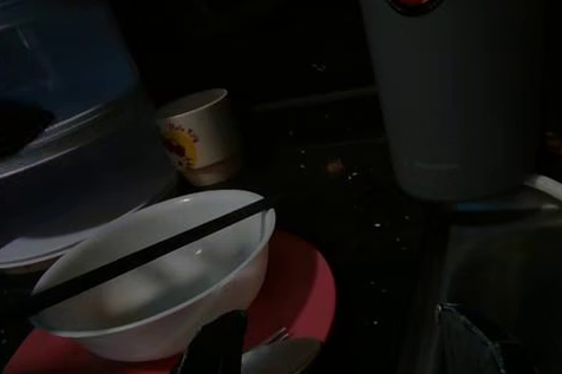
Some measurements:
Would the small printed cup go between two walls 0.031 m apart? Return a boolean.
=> false
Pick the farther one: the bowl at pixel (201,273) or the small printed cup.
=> the small printed cup
